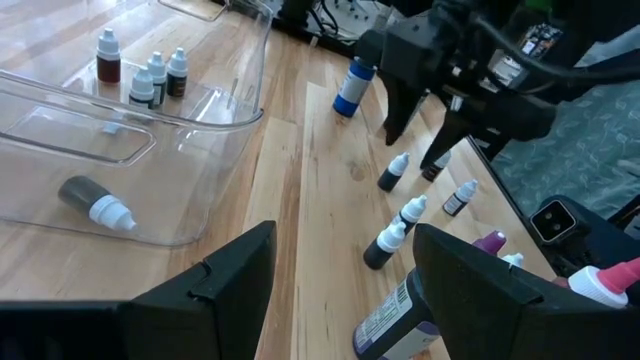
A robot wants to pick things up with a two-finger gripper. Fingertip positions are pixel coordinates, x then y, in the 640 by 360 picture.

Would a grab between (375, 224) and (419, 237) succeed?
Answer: Yes

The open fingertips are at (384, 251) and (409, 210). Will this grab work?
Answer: Yes

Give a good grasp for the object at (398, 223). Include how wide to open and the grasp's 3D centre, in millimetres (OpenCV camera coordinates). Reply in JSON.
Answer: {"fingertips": [[376, 217], [417, 243]], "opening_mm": 38, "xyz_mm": [59, 37, 257]}

